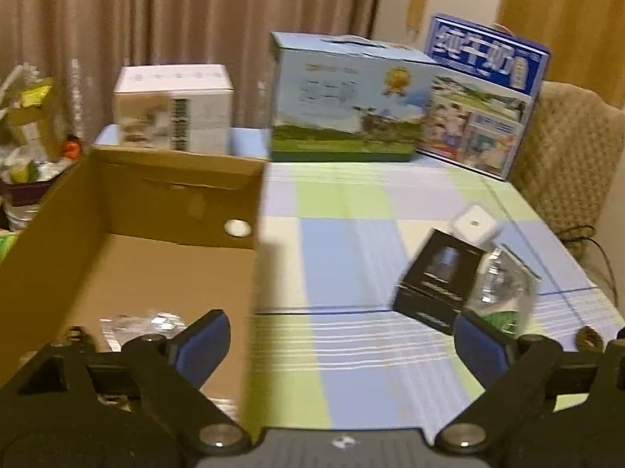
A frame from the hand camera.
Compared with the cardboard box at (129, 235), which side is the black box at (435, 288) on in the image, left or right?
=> right
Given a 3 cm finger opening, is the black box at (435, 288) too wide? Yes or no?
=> yes
